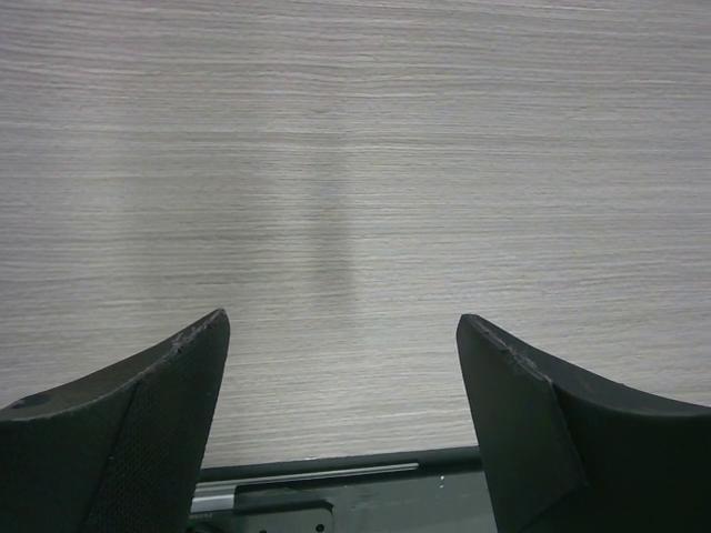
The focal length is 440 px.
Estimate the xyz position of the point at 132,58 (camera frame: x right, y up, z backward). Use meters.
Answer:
(-0.144, 0.136, -0.278)

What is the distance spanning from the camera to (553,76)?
1.061 feet

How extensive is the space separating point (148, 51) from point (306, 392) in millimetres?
251

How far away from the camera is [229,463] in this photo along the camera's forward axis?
30.4 cm

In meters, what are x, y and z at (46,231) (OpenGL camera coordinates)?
(-0.199, 0.024, -0.277)

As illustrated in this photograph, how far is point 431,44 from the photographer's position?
0.308 m

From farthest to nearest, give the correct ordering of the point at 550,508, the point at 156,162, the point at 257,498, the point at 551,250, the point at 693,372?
the point at 693,372 → the point at 551,250 → the point at 257,498 → the point at 156,162 → the point at 550,508

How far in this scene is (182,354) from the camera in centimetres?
10.6

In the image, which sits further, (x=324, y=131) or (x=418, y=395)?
(x=418, y=395)

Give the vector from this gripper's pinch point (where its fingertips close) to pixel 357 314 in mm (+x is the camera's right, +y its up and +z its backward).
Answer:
(4, -14, -162)

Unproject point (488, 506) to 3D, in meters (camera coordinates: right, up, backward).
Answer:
(0.102, -0.185, -0.335)

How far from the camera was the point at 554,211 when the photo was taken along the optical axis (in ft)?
1.084

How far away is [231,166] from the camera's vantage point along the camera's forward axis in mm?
292

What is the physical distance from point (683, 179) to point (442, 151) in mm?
204

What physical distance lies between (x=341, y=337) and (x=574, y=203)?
0.672 ft

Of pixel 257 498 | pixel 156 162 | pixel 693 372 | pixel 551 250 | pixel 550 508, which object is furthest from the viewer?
pixel 693 372

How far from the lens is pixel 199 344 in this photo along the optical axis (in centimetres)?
11.8

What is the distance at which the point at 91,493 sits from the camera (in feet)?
0.225

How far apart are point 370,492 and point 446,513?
6.2 centimetres

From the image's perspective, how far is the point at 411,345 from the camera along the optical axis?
0.319 metres

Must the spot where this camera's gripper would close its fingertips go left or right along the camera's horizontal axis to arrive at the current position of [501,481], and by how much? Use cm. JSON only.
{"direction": "right", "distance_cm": 4.0}

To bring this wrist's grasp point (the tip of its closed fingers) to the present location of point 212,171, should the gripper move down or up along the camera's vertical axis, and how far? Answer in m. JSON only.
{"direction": "up", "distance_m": 0.083}

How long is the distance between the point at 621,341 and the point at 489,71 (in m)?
0.235

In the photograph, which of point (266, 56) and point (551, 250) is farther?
point (551, 250)

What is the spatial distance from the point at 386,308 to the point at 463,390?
0.088m

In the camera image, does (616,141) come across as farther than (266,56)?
Yes

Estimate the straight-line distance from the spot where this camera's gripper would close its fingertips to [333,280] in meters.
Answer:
0.159
